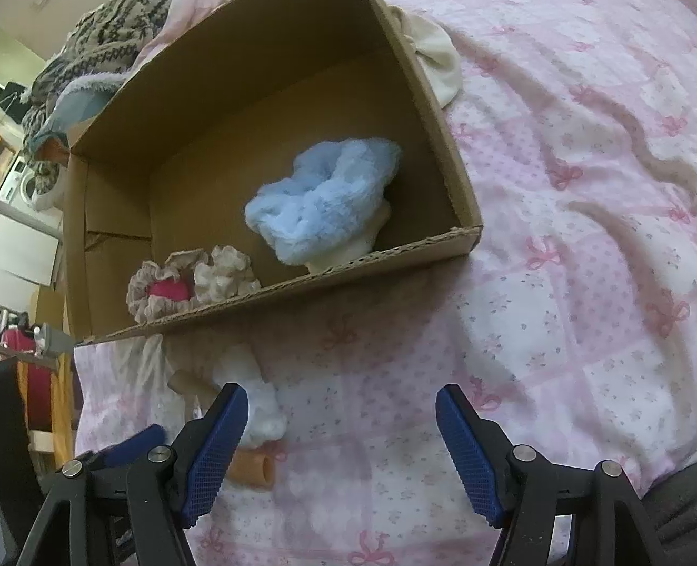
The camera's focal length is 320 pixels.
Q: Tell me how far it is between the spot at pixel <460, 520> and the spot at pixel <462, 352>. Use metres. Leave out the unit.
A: 0.085
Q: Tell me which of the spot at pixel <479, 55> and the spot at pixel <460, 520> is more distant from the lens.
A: spot at pixel <479, 55>
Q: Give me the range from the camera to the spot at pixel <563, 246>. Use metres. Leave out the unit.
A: 0.152
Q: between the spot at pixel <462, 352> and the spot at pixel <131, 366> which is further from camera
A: spot at pixel <131, 366>
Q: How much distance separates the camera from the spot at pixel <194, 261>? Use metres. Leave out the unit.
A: 0.243
